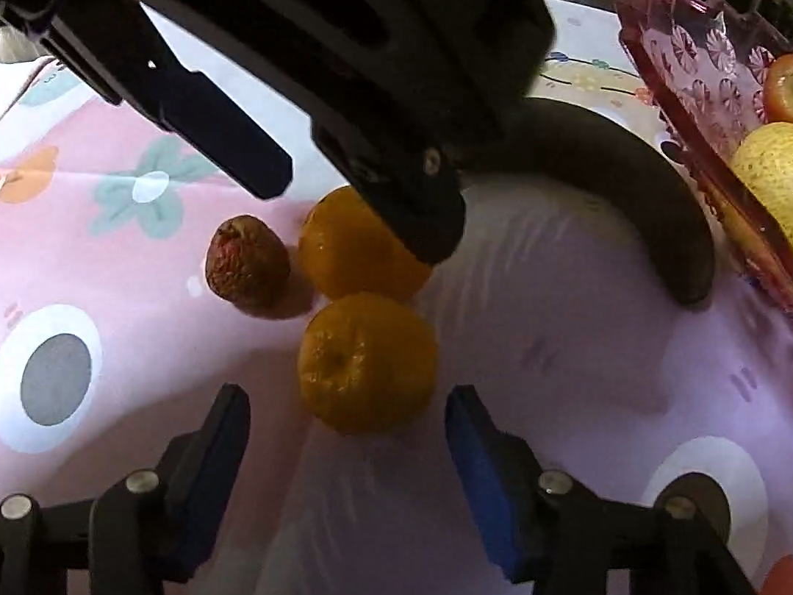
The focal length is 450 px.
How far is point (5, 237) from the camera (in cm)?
20.6
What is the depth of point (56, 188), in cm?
22.1
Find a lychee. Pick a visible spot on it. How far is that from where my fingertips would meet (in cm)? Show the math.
Where the fingertips would meet: pixel (351, 400), depth ≈ 12.9 cm
Lychee: pixel (247, 268), depth ≈ 15.0 cm
Forward = object depth - fingertip depth = 15.0 - 12.9 = 2.1 cm
Right of the fingertips ≈ -3.5 cm
Down from the fingertips ≈ -3.9 cm
Distance = sqrt(forward^2 + right^2 + down^2) = sqrt(2.1^2 + (-3.5)^2 + (-3.9)^2) = 5.6 cm
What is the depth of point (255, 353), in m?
0.155
